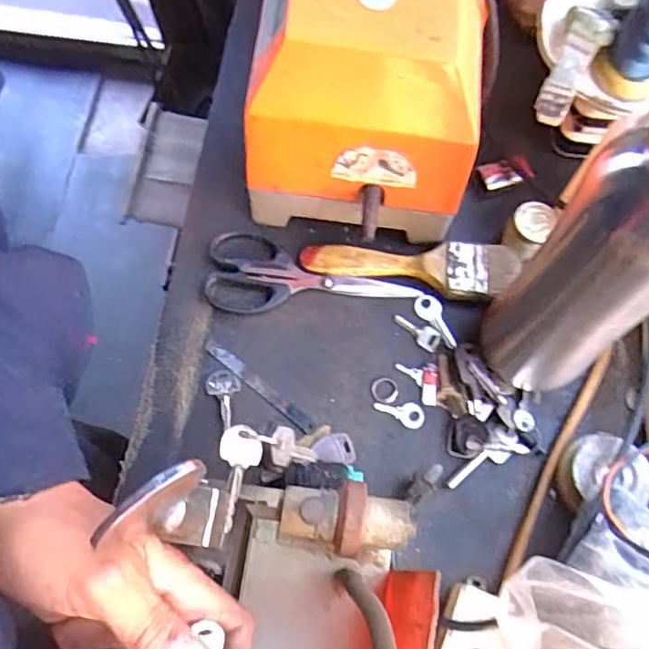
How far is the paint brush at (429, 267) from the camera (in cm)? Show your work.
Edges: (299, 256), (520, 272)
Actual span across the view ~ 18.4 cm
Span in the image = sqrt((520 - 299)**2 + (272 - 256)**2) = 222 px
Focal length ~ 560 px
Depth = focal length * actual span / span in the image = 560 * 18.4 / 222 = 46.4 cm
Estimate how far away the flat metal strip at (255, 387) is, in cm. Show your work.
Edges: (208, 345), (313, 432)
Actual span across the view ~ 10.6 cm
Span in the image = sqrt((313 - 208)**2 + (432 - 345)**2) = 136 px
Depth = focal length * actual span / span in the image = 560 * 10.6 / 136 = 43.6 cm
